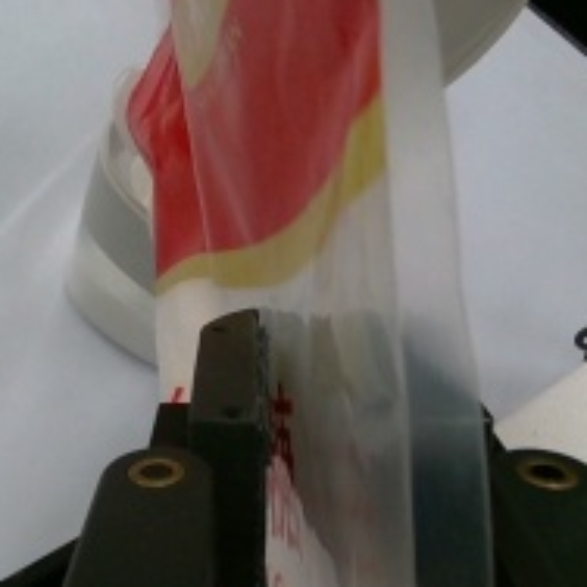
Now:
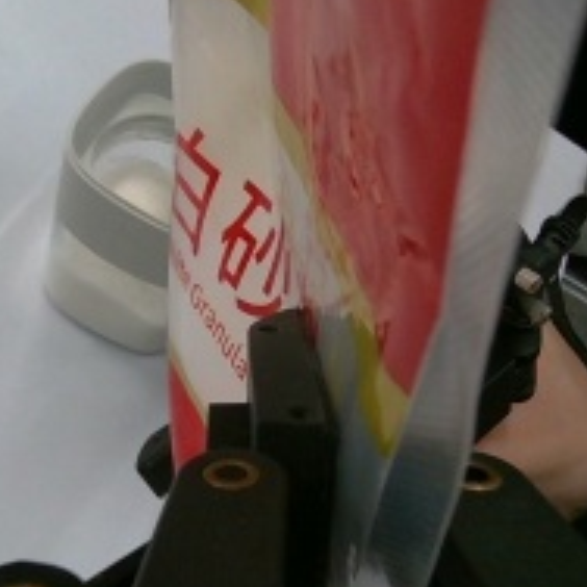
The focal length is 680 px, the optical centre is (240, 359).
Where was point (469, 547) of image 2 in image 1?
on the gripper
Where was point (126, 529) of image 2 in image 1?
hidden
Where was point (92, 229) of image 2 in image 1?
[122, 247]
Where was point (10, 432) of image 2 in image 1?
[11, 451]
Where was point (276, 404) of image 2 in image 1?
on the gripper
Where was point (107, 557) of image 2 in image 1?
out of view
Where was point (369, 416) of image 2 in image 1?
on the gripper
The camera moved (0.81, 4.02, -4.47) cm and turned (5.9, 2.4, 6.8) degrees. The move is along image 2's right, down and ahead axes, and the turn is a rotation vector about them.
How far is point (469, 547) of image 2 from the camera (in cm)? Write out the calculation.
Same point in image 1: it moves with the camera, so can't triangulate
Estimated depth ≈ 6.4 cm
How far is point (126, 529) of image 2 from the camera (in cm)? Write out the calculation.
Same point in image 1: hidden, so can't triangulate
Estimated depth ≈ 29.2 cm
